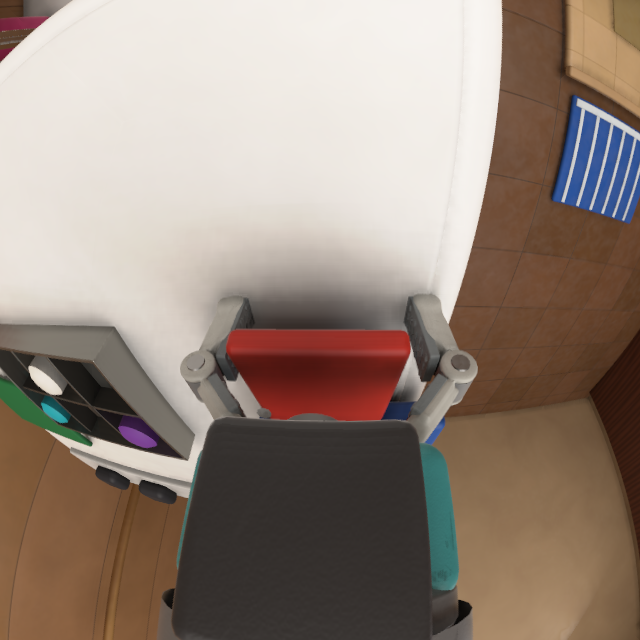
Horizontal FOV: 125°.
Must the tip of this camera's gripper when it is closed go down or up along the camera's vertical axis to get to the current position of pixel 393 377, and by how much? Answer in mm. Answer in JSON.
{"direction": "down", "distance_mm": 25}

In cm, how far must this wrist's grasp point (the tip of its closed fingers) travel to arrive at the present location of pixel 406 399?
8.9

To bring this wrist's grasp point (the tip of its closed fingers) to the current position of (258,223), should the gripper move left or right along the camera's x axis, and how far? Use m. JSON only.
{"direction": "left", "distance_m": 0.024}

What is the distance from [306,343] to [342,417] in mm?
64

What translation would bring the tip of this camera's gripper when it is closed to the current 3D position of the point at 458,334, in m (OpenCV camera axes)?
(0.673, 0.075, 1.203)

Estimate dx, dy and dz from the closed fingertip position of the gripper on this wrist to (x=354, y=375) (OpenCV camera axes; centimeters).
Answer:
(0.8, 2.3, -2.1)

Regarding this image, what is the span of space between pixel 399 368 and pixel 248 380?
55 millimetres

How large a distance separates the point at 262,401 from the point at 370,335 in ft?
0.201

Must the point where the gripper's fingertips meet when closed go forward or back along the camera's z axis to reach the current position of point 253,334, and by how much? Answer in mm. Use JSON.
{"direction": "back", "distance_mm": 28}

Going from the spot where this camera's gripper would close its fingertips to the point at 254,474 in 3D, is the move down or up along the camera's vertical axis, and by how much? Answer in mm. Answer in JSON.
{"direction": "down", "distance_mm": 24}

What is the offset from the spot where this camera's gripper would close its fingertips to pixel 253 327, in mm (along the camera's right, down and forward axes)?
(-33, 8, 8)

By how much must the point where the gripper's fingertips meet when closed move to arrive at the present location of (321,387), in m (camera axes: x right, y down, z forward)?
(-0.003, 0.030, -0.012)

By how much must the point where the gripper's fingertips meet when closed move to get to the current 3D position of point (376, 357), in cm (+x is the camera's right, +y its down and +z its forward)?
(1.4, 1.6, -3.2)

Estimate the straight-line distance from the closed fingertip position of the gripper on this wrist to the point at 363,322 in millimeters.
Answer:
16

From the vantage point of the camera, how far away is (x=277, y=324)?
0.414 feet

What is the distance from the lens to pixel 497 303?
1176 mm

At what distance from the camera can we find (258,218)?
93mm

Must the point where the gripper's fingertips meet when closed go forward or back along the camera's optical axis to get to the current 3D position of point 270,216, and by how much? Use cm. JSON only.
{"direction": "back", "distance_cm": 2.8}

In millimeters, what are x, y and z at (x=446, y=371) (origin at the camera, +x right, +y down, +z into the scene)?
(39, 16, 84)

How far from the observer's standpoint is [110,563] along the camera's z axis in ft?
1.935
